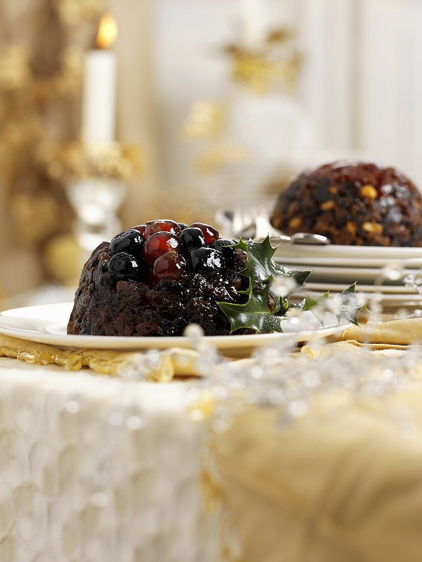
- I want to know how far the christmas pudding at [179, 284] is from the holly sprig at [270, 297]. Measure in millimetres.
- roughly 77 millimetres
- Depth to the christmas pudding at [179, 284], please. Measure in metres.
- roughly 0.539 metres
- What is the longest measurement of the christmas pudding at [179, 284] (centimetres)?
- roughly 12.0 centimetres
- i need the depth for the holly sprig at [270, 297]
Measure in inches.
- roughly 23.5 inches
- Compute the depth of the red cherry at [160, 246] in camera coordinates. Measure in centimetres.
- roughly 54.0 centimetres
